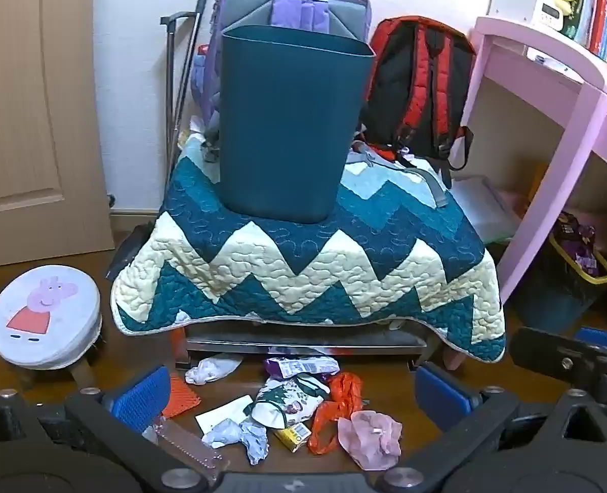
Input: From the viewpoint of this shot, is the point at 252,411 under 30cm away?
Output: no
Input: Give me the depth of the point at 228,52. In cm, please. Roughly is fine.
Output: 46cm
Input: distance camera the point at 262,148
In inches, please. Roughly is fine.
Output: 21in
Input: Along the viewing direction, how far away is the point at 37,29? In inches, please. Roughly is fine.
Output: 24in
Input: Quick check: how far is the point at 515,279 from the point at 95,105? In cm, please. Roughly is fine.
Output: 104cm
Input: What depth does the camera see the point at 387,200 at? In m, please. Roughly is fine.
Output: 0.75m
